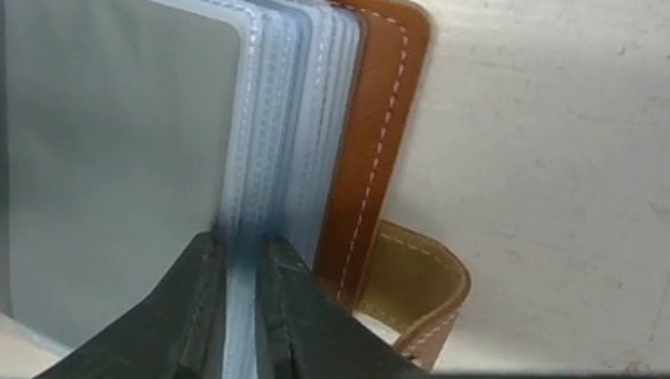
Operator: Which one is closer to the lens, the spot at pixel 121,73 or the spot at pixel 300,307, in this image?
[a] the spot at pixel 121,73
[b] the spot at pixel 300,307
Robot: [b] the spot at pixel 300,307
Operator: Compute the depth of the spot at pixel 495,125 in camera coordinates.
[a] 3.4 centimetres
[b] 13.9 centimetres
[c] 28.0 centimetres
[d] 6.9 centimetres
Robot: [b] 13.9 centimetres
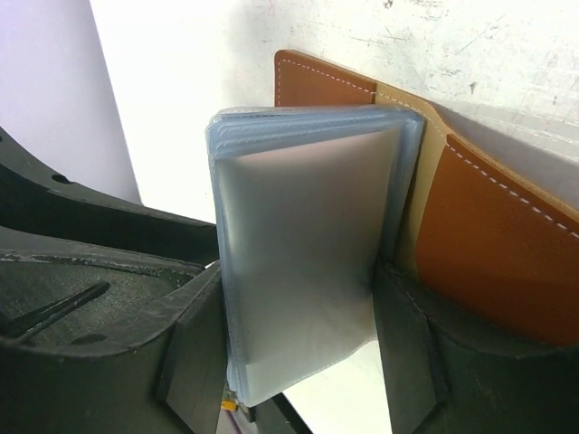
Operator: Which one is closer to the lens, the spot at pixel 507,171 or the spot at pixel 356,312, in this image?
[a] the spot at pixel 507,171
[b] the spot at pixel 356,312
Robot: [a] the spot at pixel 507,171
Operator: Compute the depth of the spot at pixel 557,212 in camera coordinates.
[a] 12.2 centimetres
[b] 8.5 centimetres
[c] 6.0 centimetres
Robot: [b] 8.5 centimetres
